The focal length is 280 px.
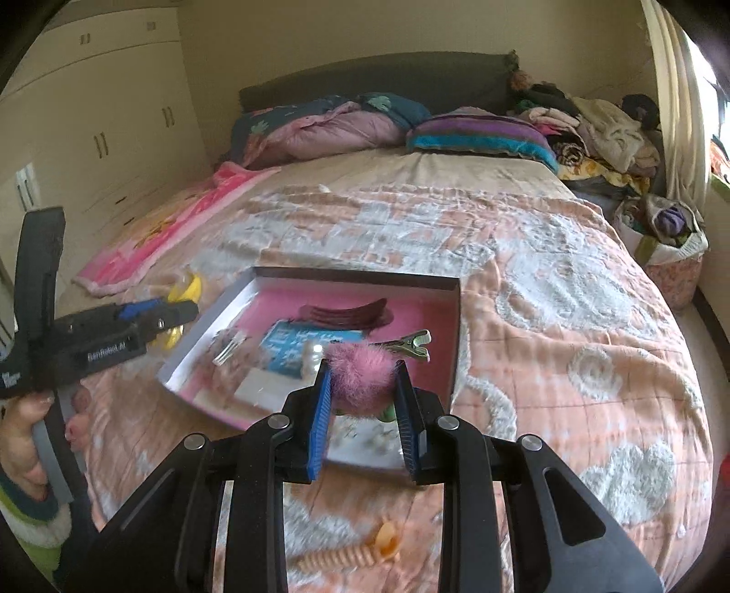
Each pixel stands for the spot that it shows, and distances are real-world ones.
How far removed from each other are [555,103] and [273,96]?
2.025m

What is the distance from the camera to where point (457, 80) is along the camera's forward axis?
1356 mm

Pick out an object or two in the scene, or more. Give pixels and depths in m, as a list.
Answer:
- blue card [292, 344]: 0.313 m
- pink fluffy pom-pom hair clip [359, 371]: 0.118 m

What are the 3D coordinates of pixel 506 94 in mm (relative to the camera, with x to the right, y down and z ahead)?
(947, -1354, 1298)

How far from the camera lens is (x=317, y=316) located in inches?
13.04

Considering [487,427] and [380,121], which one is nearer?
[487,427]

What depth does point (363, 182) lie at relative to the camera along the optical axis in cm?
77.2

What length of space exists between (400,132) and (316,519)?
52.94 inches

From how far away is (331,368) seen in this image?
0.118 m

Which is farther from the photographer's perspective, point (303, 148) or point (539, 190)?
point (303, 148)

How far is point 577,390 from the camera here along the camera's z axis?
206 millimetres

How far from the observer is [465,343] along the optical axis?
0.922ft

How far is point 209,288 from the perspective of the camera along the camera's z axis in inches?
17.17

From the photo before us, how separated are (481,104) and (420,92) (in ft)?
1.371

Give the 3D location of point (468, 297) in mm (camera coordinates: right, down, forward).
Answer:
(132, -3, 335)

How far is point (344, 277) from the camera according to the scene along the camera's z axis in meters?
0.366

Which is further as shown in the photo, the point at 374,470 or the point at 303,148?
the point at 303,148

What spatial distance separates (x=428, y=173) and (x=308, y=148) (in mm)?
676
